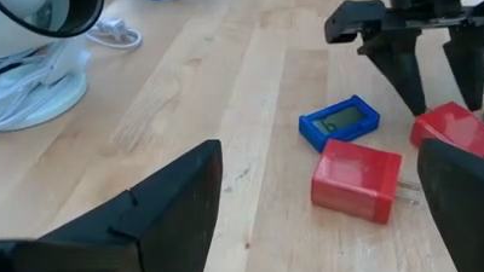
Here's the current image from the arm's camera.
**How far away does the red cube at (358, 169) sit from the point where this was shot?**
About 26.7 centimetres

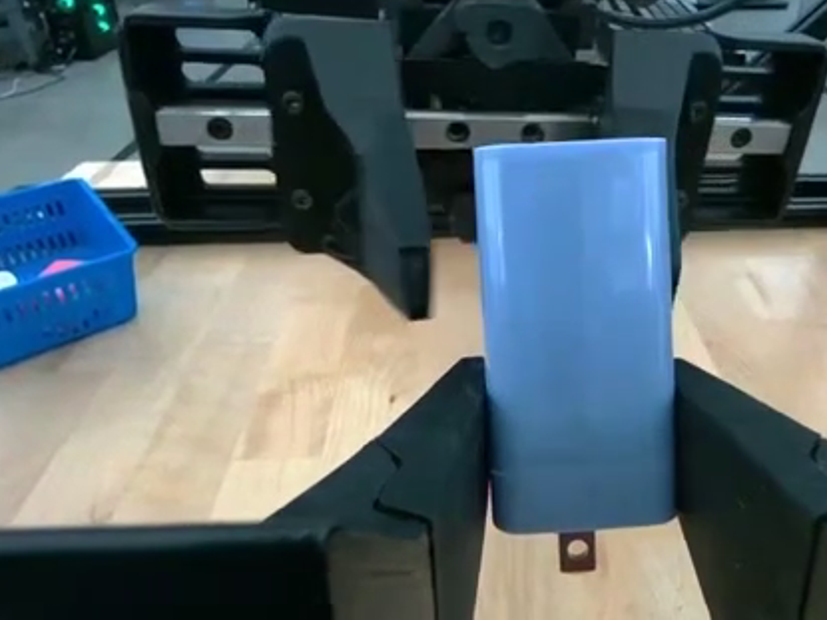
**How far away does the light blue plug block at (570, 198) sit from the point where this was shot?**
About 8.6 centimetres

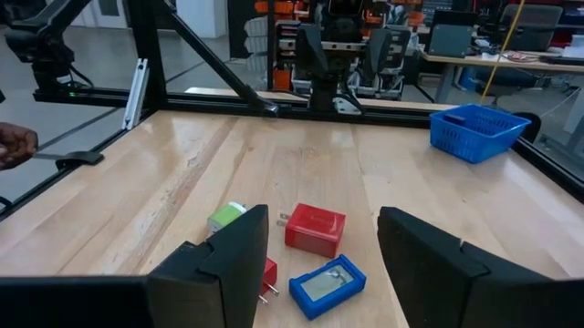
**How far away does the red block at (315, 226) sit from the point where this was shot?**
About 30.6 centimetres

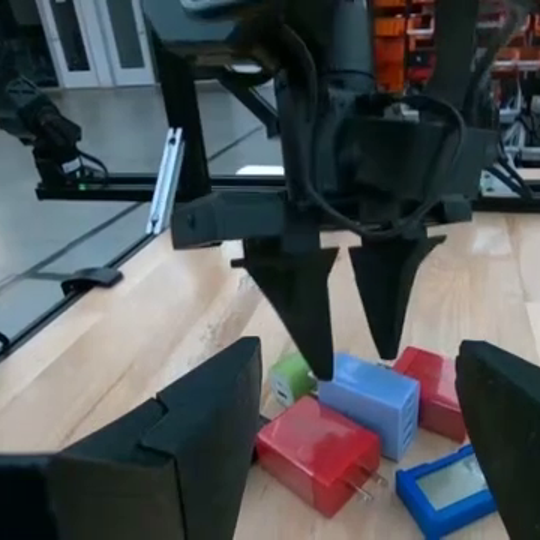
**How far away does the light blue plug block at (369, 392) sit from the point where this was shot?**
About 27.6 centimetres

